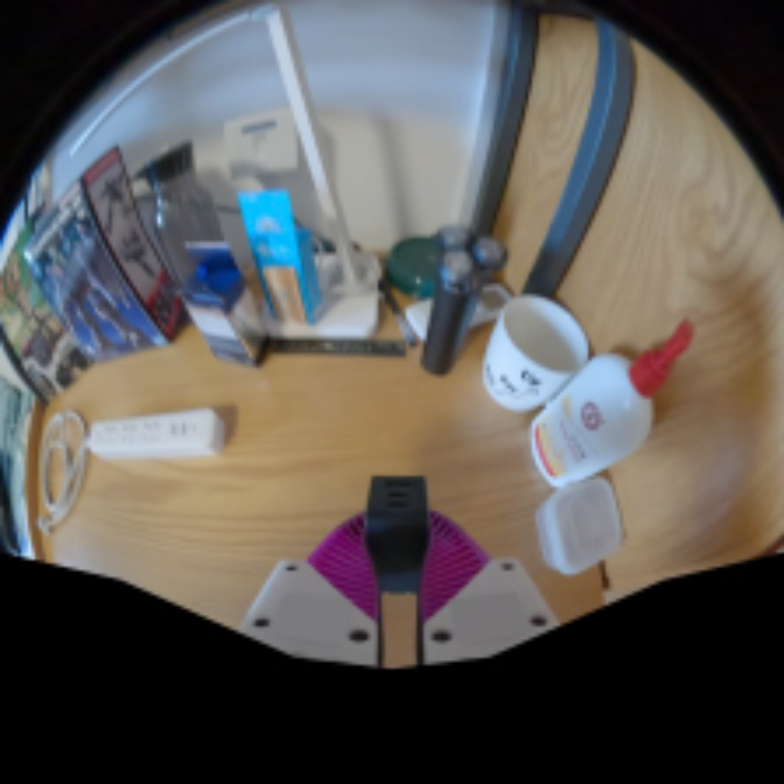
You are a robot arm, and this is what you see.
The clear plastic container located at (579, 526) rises 43 mm from the table.
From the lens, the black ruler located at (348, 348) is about 345 mm away.
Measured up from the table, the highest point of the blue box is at 181 mm.
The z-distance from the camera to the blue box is 243 mm.
